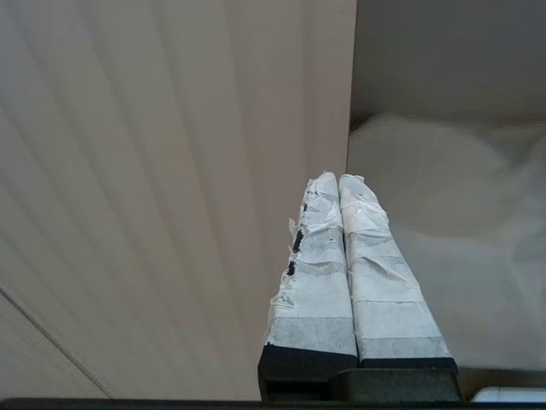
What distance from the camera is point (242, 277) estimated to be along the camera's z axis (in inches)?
14.34

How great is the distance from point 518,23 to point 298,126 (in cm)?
45.7

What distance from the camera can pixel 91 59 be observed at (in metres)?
0.236

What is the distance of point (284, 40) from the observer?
21.4 centimetres

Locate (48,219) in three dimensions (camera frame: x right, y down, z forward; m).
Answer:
(-0.193, 0.013, 0.335)

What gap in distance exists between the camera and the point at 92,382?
0.545 meters

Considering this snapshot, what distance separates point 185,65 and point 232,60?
3.0cm

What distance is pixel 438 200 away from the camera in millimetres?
407

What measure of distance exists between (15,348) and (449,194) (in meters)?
0.568

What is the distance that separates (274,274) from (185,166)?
14.2 centimetres

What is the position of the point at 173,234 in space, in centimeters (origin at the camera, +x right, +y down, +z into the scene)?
(-8.7, 2.6, 33.2)

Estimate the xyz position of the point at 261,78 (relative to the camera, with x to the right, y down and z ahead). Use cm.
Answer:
(-0.7, -7.8, 23.0)

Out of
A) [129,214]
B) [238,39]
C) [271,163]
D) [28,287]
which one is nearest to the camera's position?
[238,39]

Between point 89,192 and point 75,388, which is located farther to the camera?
point 75,388

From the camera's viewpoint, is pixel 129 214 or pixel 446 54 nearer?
pixel 129 214

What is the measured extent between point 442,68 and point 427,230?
30.8cm

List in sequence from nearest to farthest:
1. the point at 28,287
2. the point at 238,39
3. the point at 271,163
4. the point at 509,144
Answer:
1. the point at 238,39
2. the point at 271,163
3. the point at 28,287
4. the point at 509,144

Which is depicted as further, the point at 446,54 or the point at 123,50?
the point at 446,54

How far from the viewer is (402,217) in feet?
1.290

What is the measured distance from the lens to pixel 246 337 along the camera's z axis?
1.436 ft

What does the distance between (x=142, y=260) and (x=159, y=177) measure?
0.106 m

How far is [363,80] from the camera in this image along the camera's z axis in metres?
0.581

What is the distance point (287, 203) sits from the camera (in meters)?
0.296
